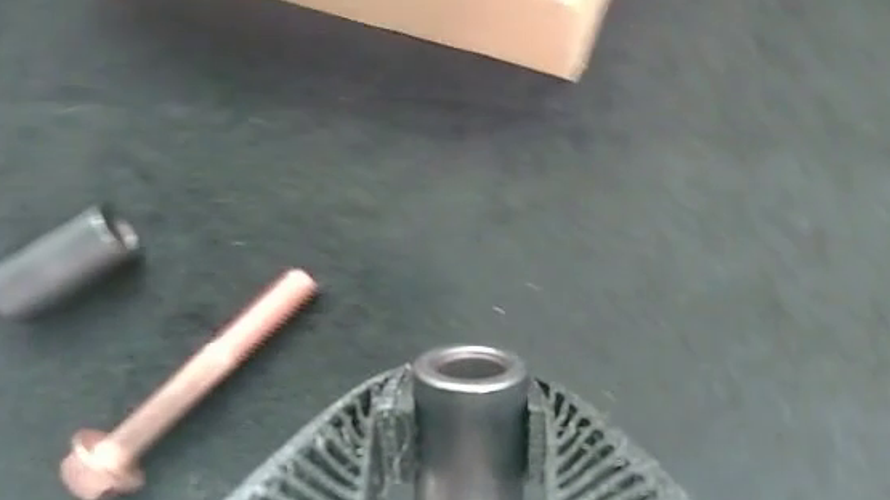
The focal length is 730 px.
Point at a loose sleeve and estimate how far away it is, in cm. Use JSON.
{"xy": [60, 263], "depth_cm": 19.8}
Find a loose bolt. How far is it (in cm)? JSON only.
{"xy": [190, 383], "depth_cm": 19.4}
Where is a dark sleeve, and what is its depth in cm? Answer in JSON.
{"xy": [469, 462], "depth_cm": 11.9}
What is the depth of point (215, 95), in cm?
22.3
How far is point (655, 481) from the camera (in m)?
0.098
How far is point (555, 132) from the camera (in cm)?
20.7
